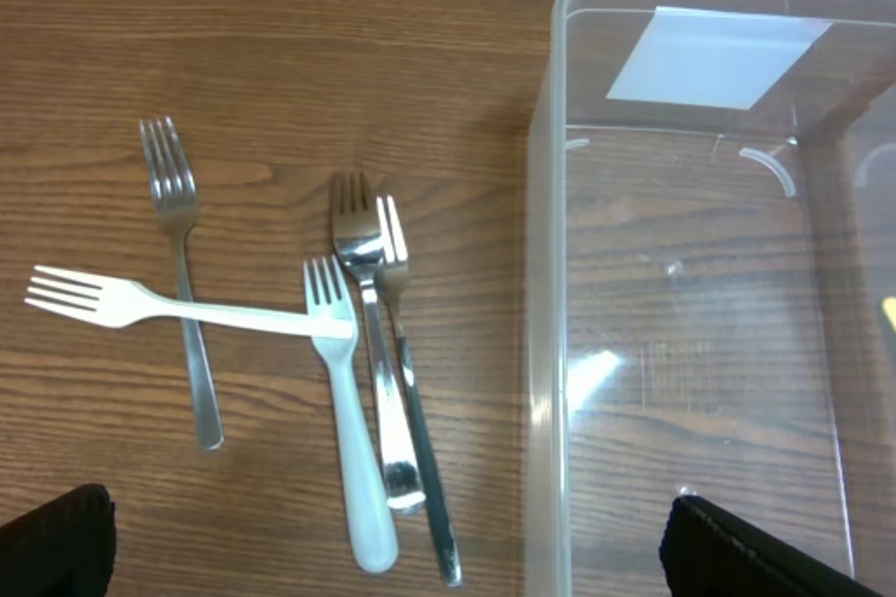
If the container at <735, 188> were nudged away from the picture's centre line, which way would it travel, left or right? right
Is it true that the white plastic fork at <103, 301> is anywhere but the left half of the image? no
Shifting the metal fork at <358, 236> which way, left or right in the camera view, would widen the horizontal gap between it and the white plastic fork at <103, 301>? right
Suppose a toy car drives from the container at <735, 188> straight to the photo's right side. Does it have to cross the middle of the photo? no
